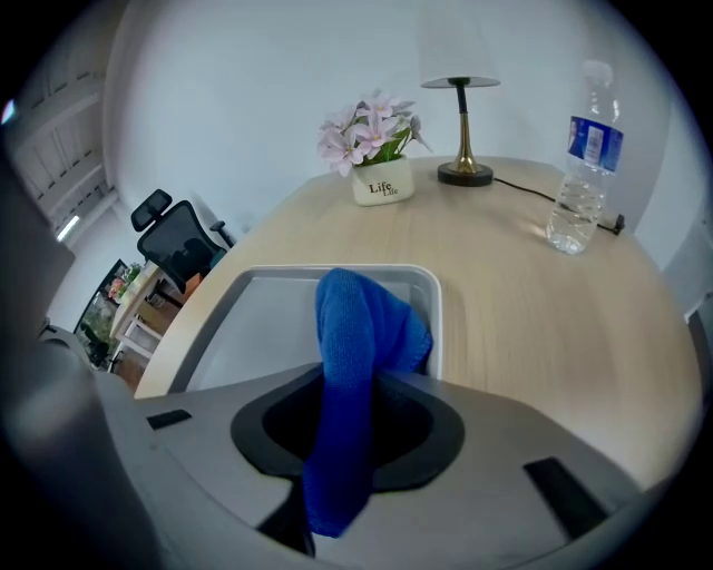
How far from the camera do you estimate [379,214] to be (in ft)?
0.945

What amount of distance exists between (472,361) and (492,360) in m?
0.017

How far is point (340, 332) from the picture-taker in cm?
9.7

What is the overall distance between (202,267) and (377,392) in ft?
5.040

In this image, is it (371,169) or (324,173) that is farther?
(324,173)

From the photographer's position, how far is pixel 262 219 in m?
0.476

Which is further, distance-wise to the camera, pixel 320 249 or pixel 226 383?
pixel 320 249

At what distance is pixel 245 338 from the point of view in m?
0.164

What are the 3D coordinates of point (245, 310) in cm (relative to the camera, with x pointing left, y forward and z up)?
(13.8, 19.4, -3.5)

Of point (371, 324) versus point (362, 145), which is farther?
point (362, 145)

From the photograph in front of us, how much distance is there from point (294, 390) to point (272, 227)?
0.427m

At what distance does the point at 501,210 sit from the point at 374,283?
0.273 meters

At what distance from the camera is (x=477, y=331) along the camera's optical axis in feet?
0.391

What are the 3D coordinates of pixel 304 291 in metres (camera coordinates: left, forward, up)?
(0.054, 0.185, -0.009)

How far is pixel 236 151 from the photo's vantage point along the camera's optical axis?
669 mm

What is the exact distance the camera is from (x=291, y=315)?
6.61 inches

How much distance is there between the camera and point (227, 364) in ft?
0.482

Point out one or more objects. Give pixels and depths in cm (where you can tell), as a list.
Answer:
- blue cloth (354, 335): 9.6 cm
- plastic water bottle (582, 168)
